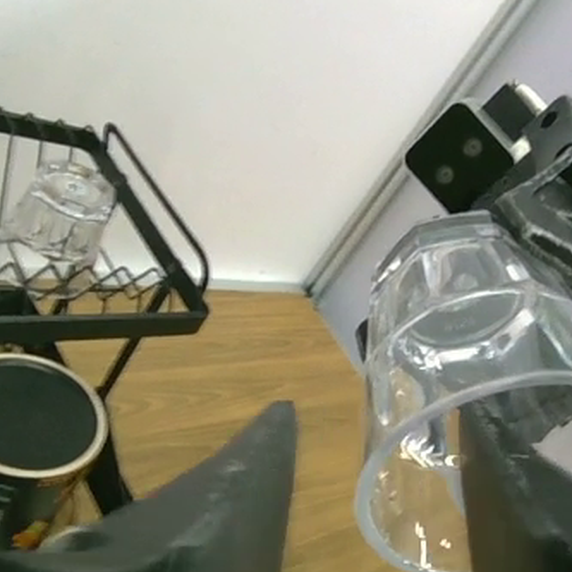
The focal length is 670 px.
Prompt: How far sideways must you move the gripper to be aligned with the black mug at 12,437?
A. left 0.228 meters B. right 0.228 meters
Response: A

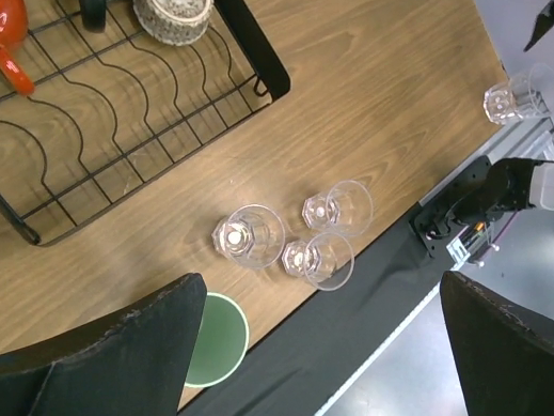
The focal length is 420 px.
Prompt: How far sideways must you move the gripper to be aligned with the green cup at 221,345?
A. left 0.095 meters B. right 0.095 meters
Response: A

